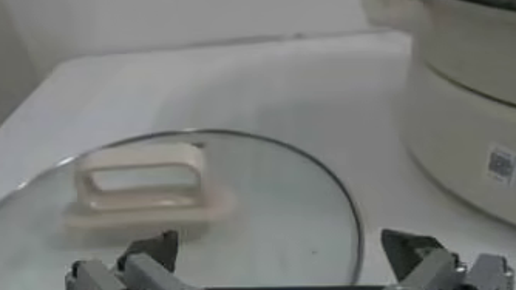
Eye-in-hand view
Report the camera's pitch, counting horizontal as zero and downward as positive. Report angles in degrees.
31°.
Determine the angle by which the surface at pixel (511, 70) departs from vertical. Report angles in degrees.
6°.
